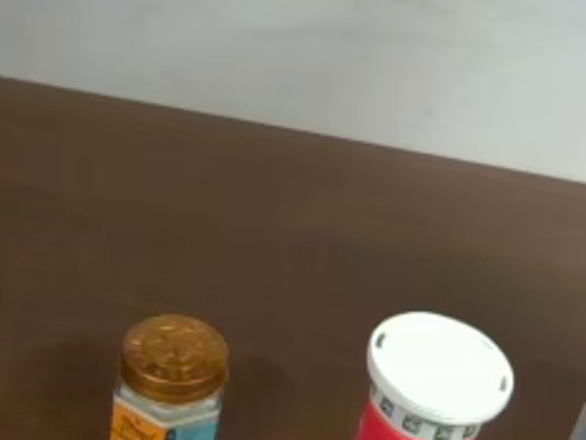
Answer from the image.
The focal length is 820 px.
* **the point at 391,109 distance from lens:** 62.9 centimeters
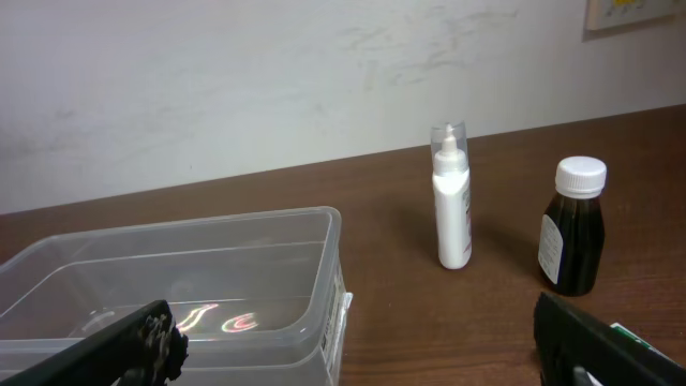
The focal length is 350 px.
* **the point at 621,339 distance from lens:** 6.6 centimeters
